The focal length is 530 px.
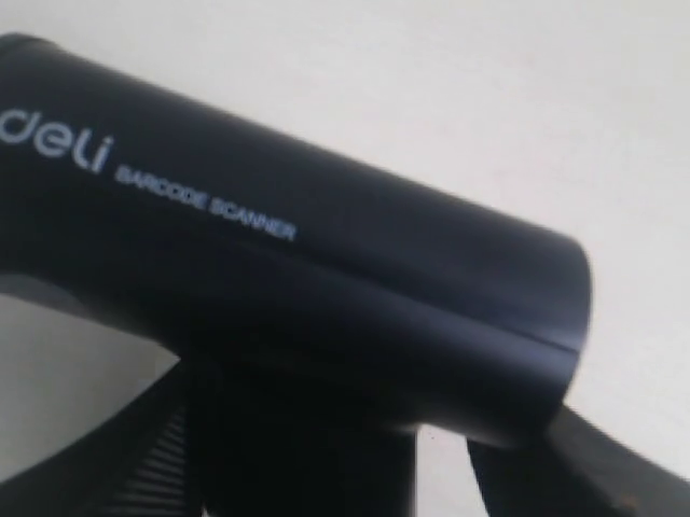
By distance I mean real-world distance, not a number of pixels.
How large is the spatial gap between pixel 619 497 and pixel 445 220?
4.1cm

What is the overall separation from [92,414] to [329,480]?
10.6 centimetres

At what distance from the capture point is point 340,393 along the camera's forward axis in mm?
81

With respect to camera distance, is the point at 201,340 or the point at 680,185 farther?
the point at 680,185

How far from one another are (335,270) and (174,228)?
22mm

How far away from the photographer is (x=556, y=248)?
3.21 inches

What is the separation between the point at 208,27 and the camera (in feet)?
0.671

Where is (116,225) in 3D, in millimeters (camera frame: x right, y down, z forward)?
(-29, -2, 69)

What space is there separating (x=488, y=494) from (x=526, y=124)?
0.146 metres

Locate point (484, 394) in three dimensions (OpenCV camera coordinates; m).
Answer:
(0.020, 0.022, 0.075)

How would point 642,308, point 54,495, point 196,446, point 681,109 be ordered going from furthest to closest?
point 681,109 → point 642,308 → point 196,446 → point 54,495

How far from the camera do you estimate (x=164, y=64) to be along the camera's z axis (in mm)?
199

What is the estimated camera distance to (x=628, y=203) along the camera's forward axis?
20.3 centimetres

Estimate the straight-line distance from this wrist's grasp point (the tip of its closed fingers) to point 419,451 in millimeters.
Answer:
69

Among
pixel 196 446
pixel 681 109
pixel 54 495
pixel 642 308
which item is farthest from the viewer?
pixel 681 109

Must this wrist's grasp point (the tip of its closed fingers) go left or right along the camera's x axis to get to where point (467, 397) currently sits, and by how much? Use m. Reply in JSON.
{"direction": "right", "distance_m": 0.018}

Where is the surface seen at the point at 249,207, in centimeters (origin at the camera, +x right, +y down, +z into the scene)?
(-1.3, -0.4, 7.1)

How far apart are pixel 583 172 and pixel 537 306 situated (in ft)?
0.490

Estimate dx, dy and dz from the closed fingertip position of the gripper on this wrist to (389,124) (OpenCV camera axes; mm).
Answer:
(18, -75, 81)

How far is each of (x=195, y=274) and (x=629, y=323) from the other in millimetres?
174

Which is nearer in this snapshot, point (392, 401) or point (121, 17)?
point (392, 401)

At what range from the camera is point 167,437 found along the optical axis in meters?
0.084

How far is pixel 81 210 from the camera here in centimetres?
6.8

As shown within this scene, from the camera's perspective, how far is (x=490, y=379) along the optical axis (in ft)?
0.243

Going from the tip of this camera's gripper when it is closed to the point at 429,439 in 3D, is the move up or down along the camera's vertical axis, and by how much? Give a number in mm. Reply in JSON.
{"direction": "down", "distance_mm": 34}

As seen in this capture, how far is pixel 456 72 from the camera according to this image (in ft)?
0.689

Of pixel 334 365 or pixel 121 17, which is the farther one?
pixel 121 17
